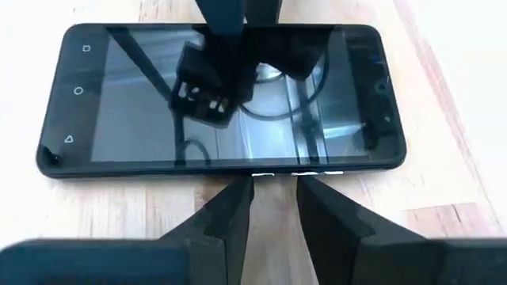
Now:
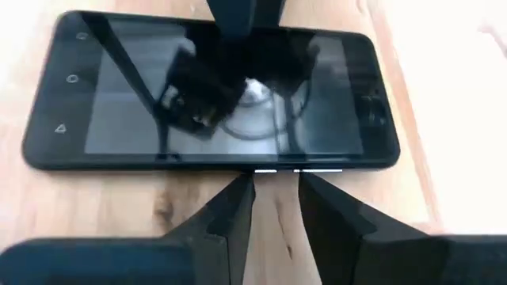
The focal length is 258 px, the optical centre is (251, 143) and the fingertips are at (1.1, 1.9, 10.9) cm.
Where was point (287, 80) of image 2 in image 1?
[293, 71]
